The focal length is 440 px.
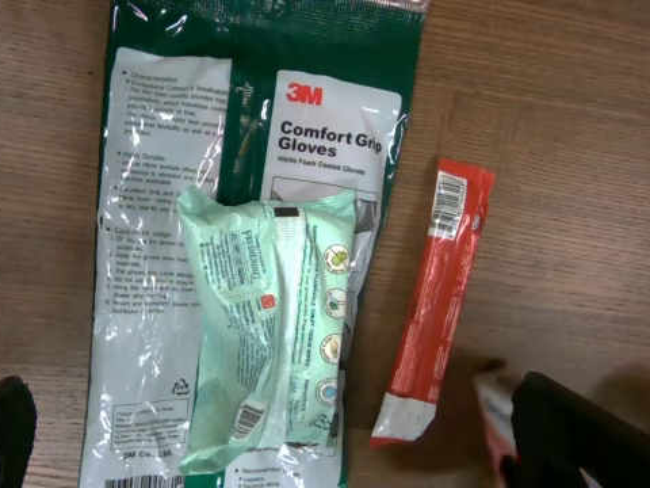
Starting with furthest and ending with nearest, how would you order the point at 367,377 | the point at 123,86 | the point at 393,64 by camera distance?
the point at 367,377 > the point at 393,64 > the point at 123,86

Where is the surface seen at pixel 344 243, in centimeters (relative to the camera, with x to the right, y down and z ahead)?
(0.8, 0.0, 19.3)

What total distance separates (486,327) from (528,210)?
0.07m

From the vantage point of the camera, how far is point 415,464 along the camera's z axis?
253 mm

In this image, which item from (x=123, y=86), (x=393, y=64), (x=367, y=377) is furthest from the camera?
(x=367, y=377)

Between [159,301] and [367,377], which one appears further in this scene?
[367,377]

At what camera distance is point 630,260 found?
0.26 meters

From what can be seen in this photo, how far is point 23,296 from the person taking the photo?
7.71 inches

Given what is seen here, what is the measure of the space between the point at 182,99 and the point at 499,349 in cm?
21.0

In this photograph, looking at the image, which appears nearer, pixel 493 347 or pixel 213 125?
pixel 213 125

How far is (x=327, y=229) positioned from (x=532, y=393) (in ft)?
0.37

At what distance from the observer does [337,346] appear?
0.615 feet

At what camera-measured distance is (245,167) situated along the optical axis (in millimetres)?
196

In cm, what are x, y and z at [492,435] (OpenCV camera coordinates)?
(9.4, 10.9, 25.7)

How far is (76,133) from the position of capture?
0.631 feet

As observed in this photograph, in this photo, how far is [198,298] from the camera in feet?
0.64

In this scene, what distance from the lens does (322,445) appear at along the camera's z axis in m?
0.20

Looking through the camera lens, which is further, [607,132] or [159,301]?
[607,132]

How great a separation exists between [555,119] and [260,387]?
203 mm

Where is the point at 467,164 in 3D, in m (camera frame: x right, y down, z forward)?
(0.073, -0.041, 0.235)

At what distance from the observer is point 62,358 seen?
0.663 ft

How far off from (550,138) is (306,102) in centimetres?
13.5

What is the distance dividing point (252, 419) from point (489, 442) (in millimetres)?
153
